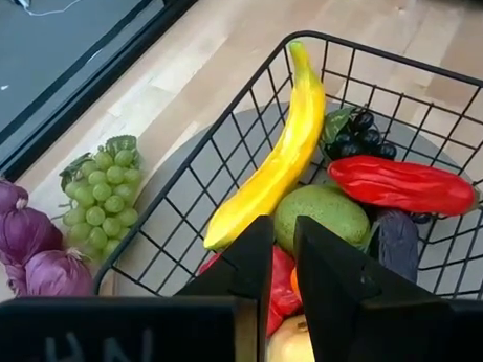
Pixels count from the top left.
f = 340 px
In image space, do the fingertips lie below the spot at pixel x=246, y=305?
nope
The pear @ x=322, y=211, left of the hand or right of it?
right
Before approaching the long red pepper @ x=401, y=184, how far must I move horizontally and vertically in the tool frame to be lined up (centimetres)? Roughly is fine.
right: 11 cm; down: 4 cm
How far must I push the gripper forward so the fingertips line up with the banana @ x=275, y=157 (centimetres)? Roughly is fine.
about 19 cm
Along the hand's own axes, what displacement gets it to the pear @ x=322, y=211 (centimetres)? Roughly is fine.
right: 4 cm; down: 6 cm; forward: 14 cm
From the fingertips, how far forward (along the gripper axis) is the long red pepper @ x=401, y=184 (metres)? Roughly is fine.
about 0.16 m
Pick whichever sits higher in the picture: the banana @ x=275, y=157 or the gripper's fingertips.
the banana @ x=275, y=157
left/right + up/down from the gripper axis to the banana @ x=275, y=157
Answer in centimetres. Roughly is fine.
right: 1 cm; down: 3 cm
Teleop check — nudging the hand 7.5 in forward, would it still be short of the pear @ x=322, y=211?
nope
